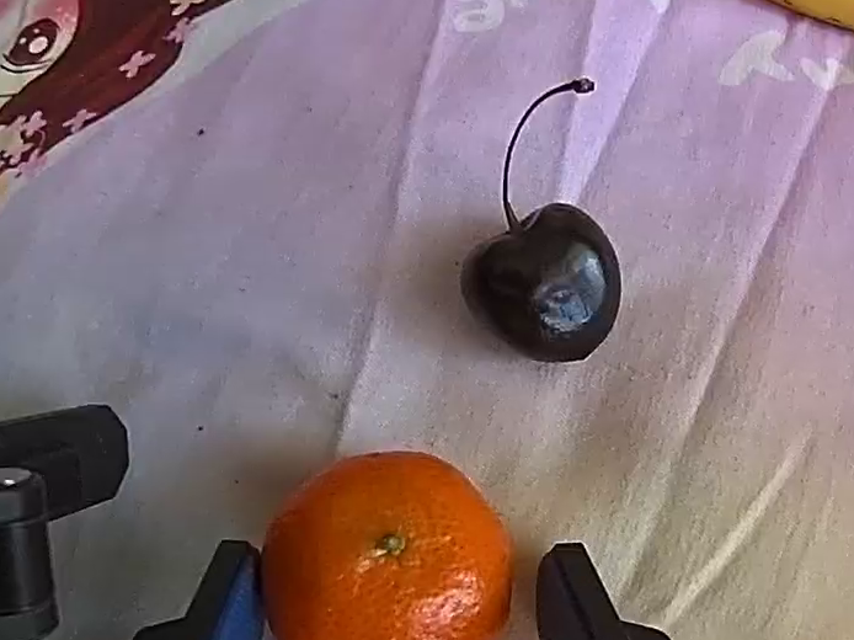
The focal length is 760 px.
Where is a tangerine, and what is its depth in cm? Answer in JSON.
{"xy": [389, 568], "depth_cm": 10.5}
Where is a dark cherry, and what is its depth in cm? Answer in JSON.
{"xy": [539, 284], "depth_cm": 12.8}
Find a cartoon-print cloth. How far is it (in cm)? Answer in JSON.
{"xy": [95, 112], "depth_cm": 19.6}
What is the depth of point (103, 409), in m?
0.144
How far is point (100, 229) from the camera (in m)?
0.177
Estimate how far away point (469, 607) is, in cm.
10.7
